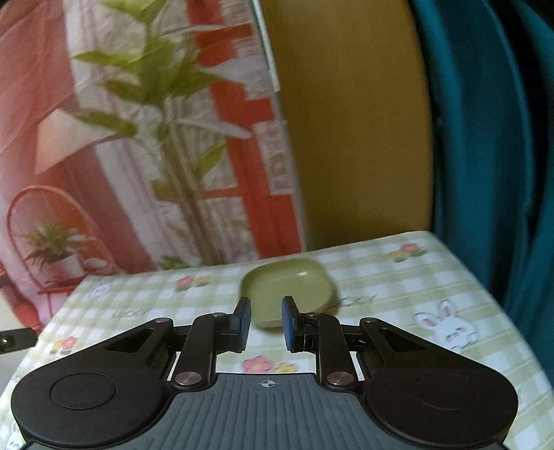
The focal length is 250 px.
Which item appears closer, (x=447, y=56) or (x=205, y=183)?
(x=447, y=56)

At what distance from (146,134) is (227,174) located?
191 mm

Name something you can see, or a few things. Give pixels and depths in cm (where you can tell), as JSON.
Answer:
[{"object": "mustard-yellow panel", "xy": [353, 121], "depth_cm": 44.4}, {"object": "teal curtain", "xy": [492, 138]}]

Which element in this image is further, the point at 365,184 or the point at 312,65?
the point at 365,184

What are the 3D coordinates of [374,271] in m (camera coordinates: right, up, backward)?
(0.194, -0.053, -0.432)

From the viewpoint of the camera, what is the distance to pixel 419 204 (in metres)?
0.494

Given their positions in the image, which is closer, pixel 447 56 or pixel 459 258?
pixel 447 56

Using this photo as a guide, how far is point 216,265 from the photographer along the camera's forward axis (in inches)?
25.00

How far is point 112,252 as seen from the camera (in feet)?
2.065

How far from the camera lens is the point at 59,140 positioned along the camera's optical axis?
16.94 inches

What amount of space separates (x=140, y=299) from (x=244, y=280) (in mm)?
248

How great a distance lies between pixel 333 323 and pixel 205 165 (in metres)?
0.470

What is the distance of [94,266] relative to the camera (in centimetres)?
65.6

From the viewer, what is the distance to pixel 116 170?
49.4 cm

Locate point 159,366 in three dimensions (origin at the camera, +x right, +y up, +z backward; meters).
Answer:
(-0.031, -0.036, -0.065)

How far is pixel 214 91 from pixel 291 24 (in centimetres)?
20.5

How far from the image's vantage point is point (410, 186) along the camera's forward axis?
0.481 metres

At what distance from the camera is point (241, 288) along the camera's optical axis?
43.5cm
